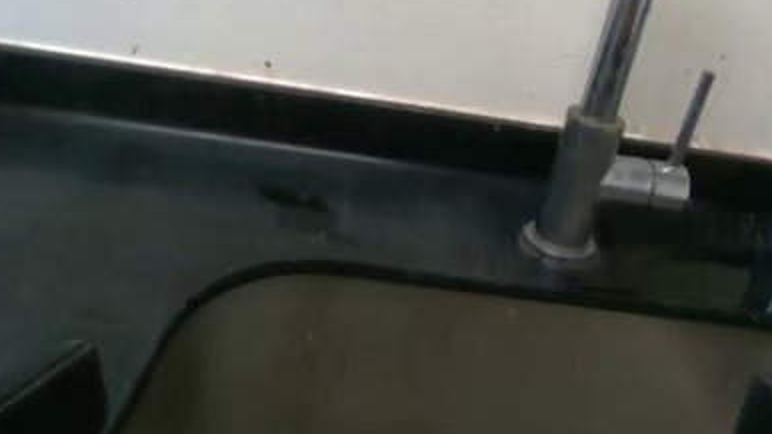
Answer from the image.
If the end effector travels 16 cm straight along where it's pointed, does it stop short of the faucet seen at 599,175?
yep
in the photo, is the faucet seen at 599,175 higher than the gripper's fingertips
yep
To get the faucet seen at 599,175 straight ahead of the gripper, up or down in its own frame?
down
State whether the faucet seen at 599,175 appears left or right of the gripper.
right
